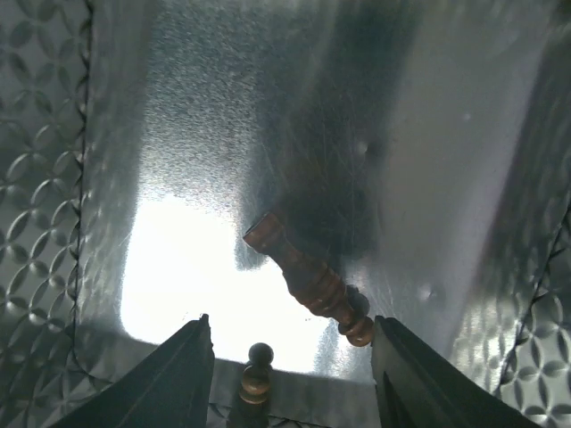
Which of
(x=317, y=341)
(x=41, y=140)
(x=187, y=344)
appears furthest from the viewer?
(x=317, y=341)

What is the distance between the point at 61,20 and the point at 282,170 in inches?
3.14

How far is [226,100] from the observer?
0.118m

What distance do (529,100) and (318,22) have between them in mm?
73

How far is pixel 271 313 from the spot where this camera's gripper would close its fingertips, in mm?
42

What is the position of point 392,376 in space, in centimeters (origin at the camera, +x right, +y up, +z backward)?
(2.5, -3.6, -7.8)

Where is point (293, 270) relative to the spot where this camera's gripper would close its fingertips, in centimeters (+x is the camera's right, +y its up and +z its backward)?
(0.1, 1.4, -2.4)

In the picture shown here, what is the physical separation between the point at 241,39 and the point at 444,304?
0.119 metres

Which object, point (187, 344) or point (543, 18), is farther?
point (543, 18)

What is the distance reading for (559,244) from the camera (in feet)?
0.390

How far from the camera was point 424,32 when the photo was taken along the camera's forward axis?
11.0 cm

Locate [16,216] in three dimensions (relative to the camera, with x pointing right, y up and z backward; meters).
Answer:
(-0.077, 0.000, -0.100)

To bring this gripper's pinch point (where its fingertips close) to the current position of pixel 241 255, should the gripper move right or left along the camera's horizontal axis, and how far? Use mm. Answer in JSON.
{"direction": "left", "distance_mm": 18}

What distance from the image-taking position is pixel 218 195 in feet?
0.412

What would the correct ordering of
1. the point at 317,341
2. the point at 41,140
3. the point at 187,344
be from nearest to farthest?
1. the point at 187,344
2. the point at 41,140
3. the point at 317,341

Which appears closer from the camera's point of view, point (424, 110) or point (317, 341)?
point (424, 110)

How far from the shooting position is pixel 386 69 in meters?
0.113

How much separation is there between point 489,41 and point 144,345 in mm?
166

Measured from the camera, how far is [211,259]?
0.431 ft

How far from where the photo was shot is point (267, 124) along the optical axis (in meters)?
0.119

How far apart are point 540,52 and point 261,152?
0.310 feet

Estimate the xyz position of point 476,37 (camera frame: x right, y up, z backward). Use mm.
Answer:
(62, 57, -110)

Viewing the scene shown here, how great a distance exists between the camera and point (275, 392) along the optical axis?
144 millimetres

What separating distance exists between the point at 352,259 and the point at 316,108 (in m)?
0.056

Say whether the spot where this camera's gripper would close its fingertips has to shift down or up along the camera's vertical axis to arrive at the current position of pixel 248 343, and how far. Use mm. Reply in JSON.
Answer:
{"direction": "down", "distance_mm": 18}

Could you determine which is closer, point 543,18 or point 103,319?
point 543,18

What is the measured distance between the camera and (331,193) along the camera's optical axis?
0.403ft
